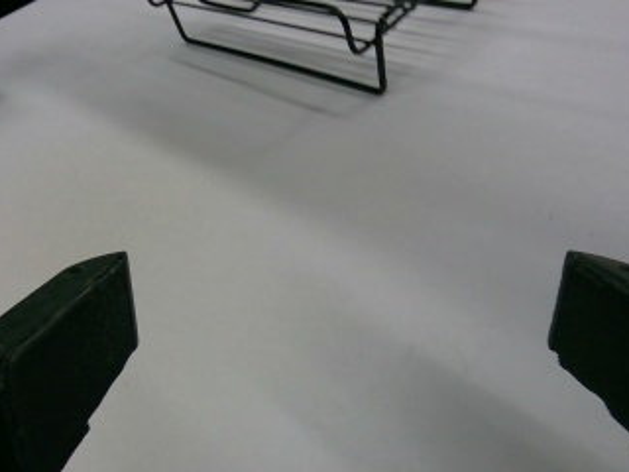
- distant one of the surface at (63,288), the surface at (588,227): The surface at (588,227).
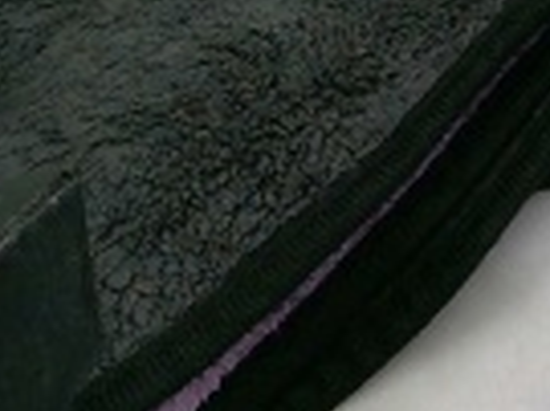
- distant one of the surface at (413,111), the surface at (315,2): The surface at (315,2).
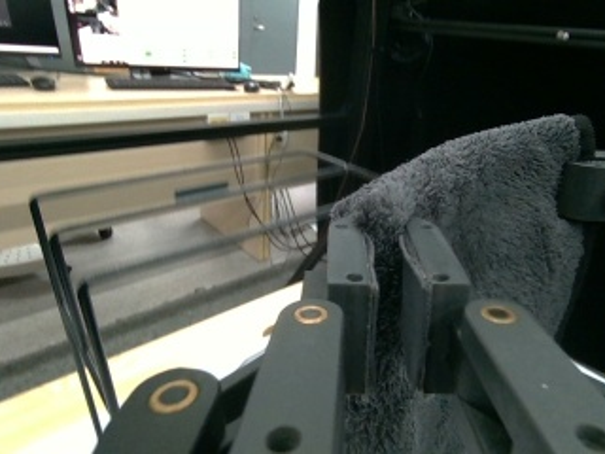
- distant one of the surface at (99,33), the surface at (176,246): The surface at (176,246).
